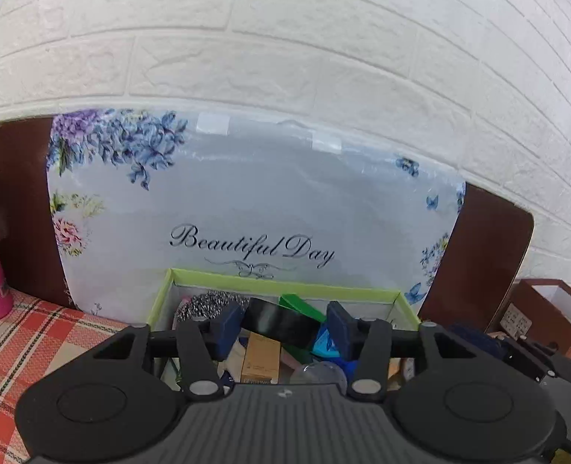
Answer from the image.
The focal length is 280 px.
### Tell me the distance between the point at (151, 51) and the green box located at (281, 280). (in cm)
Just about 28.4 centimeters.

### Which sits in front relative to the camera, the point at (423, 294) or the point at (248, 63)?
Pretty sure it's the point at (248, 63).

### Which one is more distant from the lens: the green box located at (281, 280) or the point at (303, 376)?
The green box located at (281, 280), by depth.

